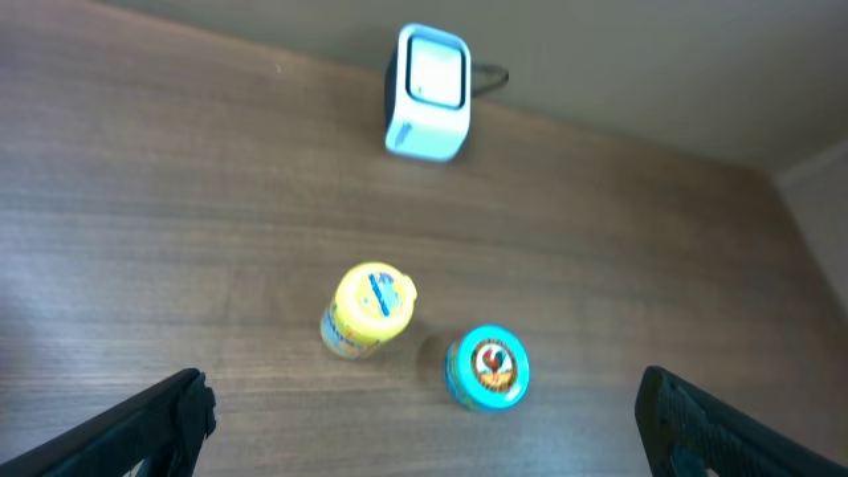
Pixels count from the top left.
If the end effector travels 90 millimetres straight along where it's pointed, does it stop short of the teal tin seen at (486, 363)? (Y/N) Y
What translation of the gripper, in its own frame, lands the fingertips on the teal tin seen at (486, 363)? right by 55 millimetres / down by 195 millimetres / forward by 224 millimetres
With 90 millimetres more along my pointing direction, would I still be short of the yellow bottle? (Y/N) Y
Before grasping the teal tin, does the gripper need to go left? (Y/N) N
